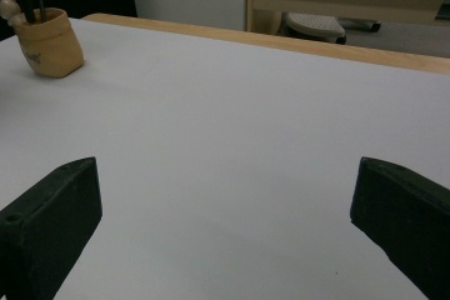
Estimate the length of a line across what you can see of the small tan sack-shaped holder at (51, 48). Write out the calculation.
Actual size ~ 7.4 cm
Opposite edges: (24, 54), (74, 33)
Apparent size = sqrt((74 - 24)**2 + (54 - 33)**2) = 54 px
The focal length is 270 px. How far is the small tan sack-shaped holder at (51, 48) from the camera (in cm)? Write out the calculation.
Distance from the camera = focal length * actual size / apparent size = 270 * 7.4 / 54 = 37.0 cm
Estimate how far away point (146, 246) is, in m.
0.199
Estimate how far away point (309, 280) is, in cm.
17.3
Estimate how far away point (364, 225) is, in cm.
8.5
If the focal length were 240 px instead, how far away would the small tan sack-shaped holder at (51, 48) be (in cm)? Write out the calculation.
Distance from the camera = focal length * actual size / apparent size = 240 * 7.4 / 54 = 32.9 cm
